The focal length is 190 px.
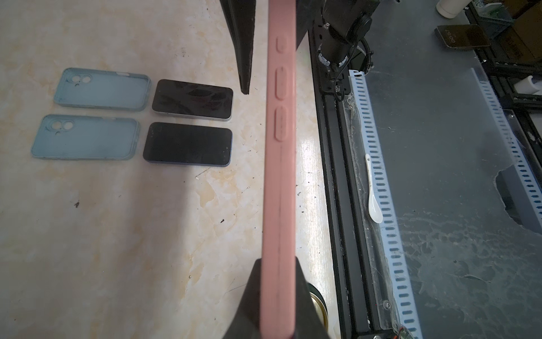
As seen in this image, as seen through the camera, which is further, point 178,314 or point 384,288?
point 384,288

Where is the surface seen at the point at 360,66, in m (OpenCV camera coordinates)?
(0.216, -0.222, 0.470)

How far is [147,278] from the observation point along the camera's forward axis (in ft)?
0.92

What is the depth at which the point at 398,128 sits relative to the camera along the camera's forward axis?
427mm

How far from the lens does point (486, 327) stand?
31.8cm

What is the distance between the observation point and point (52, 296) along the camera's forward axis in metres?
0.26

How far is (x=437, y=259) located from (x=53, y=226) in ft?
2.08

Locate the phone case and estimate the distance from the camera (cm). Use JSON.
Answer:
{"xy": [280, 152], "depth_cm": 6.4}

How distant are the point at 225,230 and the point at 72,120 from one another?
32.9cm

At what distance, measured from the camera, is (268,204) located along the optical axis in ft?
0.20

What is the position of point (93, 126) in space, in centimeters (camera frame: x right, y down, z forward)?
(-32.1, -5.9, 33.8)

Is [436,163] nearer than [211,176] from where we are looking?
No

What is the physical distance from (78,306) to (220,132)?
307 millimetres

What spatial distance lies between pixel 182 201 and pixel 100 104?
23.5 cm

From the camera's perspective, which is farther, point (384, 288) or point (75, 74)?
point (75, 74)

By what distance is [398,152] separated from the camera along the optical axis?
40.6 centimetres

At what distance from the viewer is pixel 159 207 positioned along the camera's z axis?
31.2 cm

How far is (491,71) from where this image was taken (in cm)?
52.9
